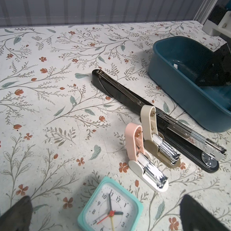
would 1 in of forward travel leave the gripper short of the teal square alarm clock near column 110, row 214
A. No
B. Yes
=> B.
